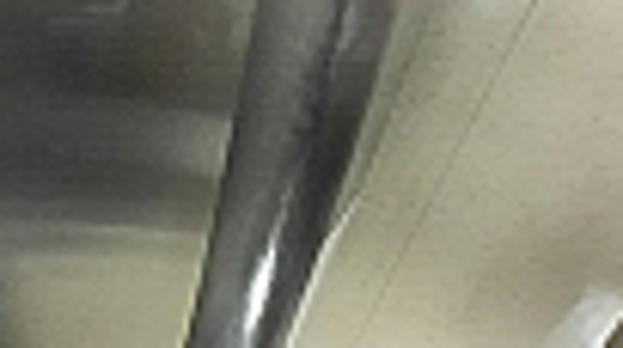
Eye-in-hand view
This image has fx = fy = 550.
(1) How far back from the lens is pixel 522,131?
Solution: Maybe 84.8 centimetres.
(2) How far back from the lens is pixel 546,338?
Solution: Maybe 95.0 centimetres.
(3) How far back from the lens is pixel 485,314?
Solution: Maybe 97.6 centimetres.
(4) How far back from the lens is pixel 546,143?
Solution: Maybe 84.2 centimetres.
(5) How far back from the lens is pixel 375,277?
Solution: Maybe 103.5 centimetres.
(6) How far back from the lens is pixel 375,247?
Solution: Maybe 101.0 centimetres.
